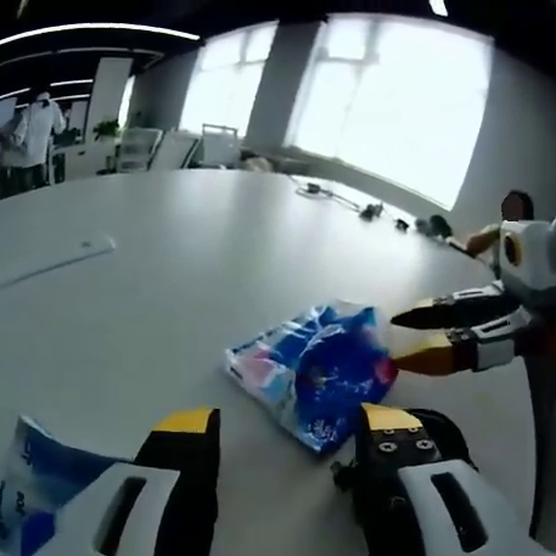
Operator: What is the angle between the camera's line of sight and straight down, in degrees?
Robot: 61
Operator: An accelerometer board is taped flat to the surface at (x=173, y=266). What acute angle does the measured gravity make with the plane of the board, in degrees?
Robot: 90
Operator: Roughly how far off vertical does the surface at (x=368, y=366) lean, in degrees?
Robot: 72
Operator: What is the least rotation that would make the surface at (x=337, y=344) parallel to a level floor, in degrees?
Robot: 41
